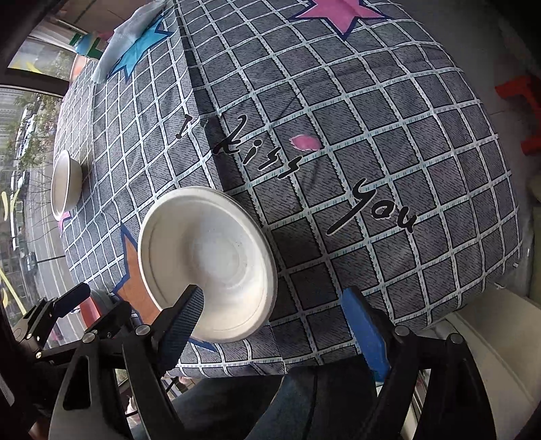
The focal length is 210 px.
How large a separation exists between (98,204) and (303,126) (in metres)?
0.329

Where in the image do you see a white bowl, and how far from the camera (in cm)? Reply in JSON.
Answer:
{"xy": [206, 260], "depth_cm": 20.3}

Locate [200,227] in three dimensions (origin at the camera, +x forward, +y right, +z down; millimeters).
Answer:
(196, -68, 7)

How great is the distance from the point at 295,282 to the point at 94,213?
1.125ft

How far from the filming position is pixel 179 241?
0.198m

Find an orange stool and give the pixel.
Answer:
[520,88]

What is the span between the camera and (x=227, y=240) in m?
0.196

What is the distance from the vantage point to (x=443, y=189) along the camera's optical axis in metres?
0.148

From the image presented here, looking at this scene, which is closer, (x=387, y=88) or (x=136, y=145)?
(x=387, y=88)

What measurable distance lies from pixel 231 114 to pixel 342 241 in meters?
0.168

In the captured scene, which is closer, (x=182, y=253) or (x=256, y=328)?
(x=256, y=328)

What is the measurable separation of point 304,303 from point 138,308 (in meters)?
0.245

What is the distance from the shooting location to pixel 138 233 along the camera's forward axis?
0.239m

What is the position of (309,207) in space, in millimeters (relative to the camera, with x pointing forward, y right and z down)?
(185, 35, -11)

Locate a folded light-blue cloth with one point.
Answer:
[128, 30]

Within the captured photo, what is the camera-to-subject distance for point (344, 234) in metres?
0.178

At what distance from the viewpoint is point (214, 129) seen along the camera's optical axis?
0.195 meters

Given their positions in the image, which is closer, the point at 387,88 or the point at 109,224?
the point at 387,88

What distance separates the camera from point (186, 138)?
0.669ft

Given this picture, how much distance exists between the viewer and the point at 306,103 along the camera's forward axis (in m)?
0.179
